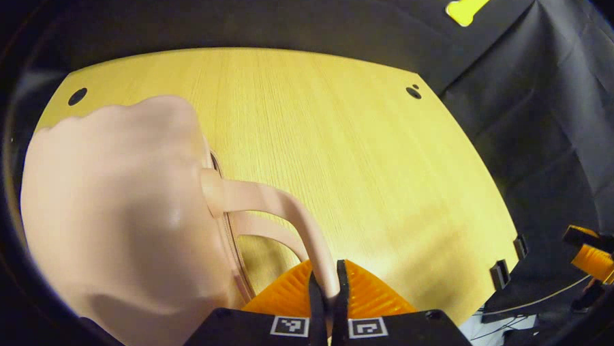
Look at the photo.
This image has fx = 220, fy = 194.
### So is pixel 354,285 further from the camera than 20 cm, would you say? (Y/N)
N

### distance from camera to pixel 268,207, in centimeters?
12.6 cm

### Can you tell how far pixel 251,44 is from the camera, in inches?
15.4 in

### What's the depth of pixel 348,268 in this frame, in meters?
0.119 m

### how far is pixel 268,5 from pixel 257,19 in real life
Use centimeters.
4.1 cm

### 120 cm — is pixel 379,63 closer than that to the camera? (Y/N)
Y

